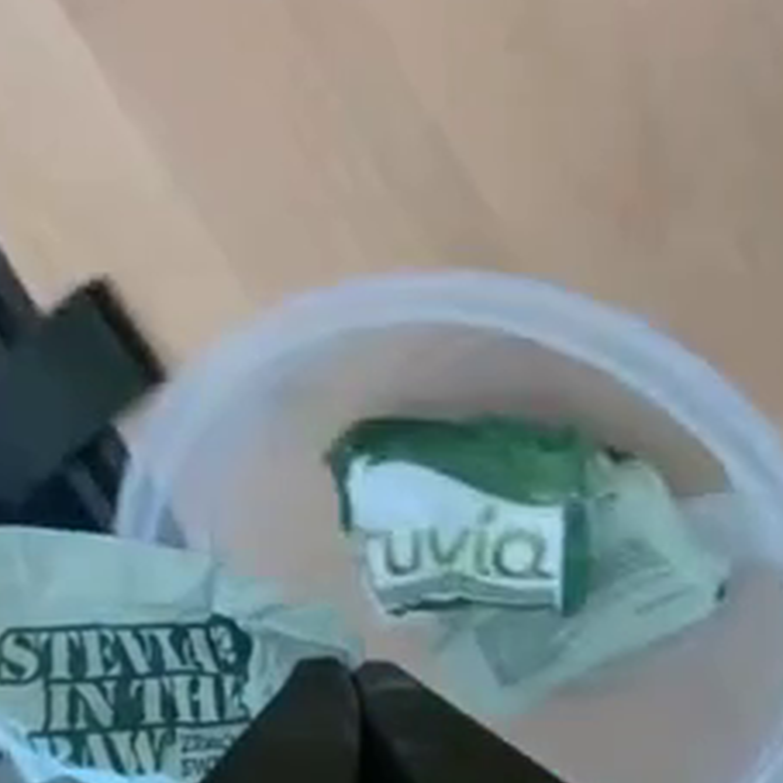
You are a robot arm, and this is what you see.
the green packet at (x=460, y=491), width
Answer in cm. Just about 4.2cm.
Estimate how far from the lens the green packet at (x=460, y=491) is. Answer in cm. The green packet at (x=460, y=491) sits about 18.9cm away.
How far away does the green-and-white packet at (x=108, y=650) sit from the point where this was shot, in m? Estimated at 0.111m.
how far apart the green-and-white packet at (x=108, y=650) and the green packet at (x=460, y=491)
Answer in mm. That's roughly 95mm.
